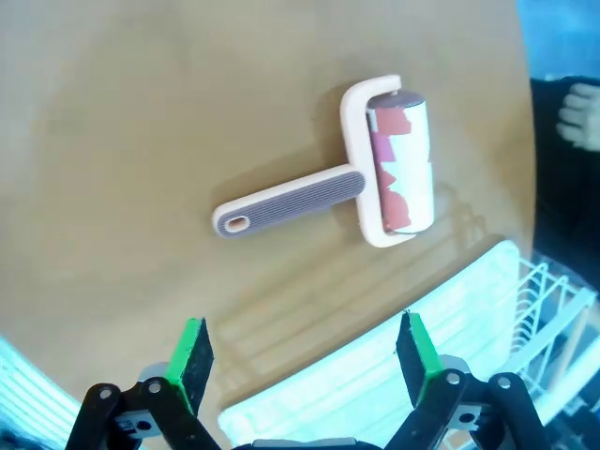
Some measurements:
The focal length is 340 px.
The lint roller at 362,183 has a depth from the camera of 0.25 meters.
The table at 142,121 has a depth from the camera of 0.20 meters.
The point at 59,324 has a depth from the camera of 0.24 meters.
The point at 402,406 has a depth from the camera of 0.46 meters.
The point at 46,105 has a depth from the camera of 0.17 meters.
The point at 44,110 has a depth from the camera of 0.17 meters.
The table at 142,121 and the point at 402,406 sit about 0.51 meters from each other.
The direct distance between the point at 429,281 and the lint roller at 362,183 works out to 0.17 meters.
